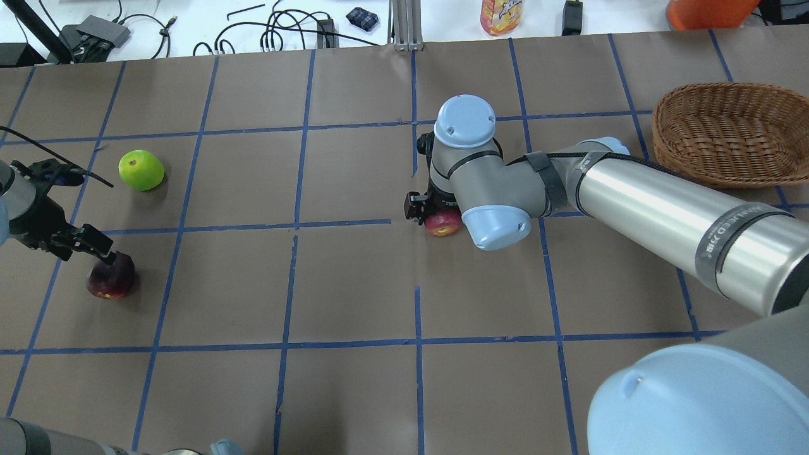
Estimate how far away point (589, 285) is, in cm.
80.9
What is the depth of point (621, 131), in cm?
94.4
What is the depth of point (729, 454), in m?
0.171
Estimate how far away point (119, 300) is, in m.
0.843
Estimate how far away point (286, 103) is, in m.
1.032
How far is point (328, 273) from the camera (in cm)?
84.7
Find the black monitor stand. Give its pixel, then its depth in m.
(11, 54), 1.162 m
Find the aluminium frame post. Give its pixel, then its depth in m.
(407, 14), 0.976 m
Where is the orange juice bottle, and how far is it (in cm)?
(497, 17), 116.2 cm
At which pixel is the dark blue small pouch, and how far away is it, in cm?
(364, 20), 120.8 cm
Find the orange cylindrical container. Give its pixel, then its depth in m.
(682, 14), 1.105 m
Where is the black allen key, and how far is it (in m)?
(256, 7), 1.285 m
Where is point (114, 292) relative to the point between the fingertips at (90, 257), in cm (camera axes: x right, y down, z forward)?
3.3, 6.5, 1.4
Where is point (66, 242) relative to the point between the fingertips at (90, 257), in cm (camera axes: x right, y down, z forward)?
1.6, -3.0, -7.9
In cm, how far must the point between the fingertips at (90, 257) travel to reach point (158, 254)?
11.3
